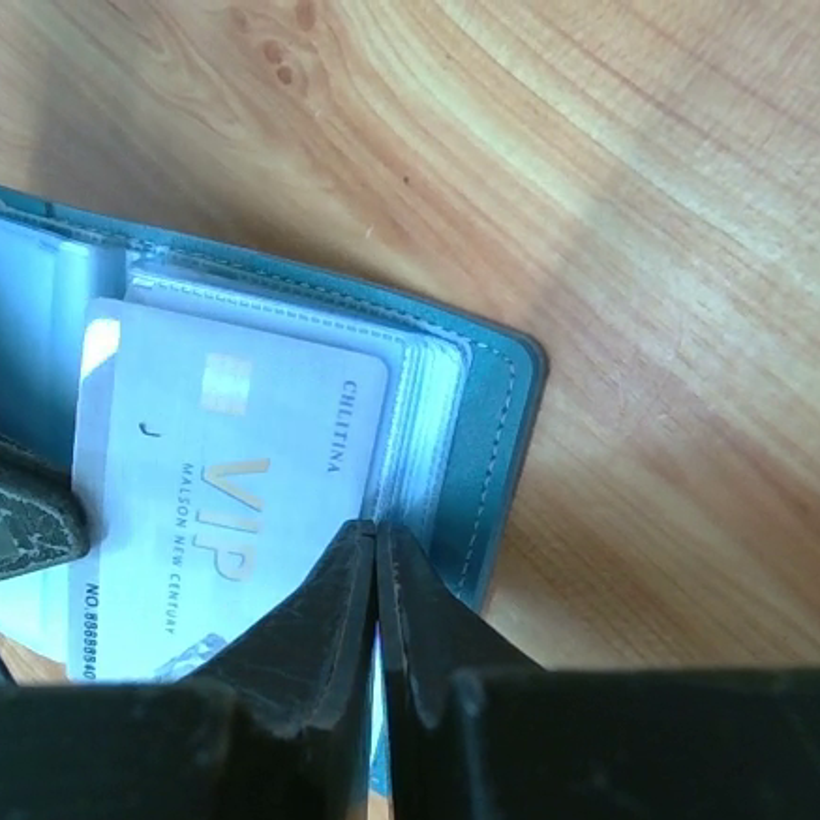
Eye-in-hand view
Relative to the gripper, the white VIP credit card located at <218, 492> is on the left.
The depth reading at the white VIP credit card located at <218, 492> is fifteen centimetres.
